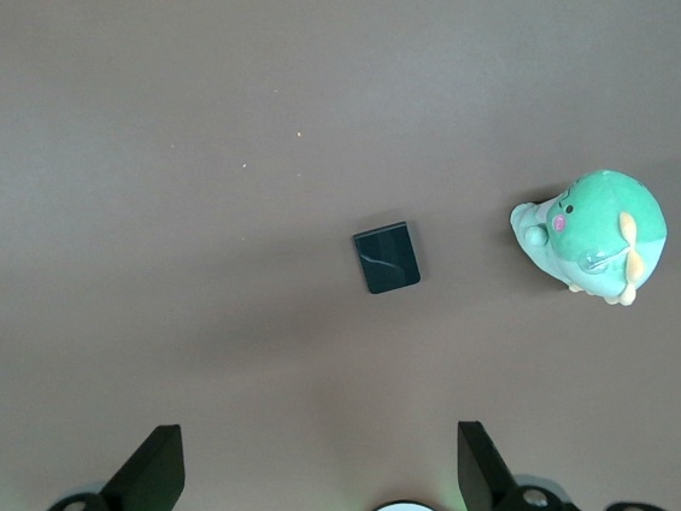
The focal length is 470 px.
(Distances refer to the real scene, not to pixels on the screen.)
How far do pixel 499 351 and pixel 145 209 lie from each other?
0.524 metres

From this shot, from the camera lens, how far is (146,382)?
70.2 cm

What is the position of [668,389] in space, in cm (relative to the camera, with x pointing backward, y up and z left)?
(-62.4, -18.5, -45.2)

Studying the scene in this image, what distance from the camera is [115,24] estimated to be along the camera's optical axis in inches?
23.36

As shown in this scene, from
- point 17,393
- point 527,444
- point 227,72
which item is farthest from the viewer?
point 17,393

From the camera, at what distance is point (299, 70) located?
58.2cm

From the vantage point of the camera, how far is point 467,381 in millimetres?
650

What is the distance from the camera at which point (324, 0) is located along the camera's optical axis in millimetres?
562

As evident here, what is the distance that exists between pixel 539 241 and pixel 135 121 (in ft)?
1.721

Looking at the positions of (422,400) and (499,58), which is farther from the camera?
(422,400)

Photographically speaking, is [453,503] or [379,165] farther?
[453,503]

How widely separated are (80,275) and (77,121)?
21.4 centimetres

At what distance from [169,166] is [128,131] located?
0.070 meters

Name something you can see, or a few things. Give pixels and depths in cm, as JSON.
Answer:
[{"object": "small black phone", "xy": [386, 258], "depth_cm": 61.5}, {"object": "green plush dinosaur", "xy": [588, 235], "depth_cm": 42.7}]

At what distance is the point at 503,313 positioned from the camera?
0.624m

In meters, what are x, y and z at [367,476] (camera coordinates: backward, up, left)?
(-0.700, -0.336, -0.040)

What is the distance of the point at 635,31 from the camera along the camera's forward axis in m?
0.534

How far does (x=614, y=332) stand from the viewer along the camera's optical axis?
0.613 meters
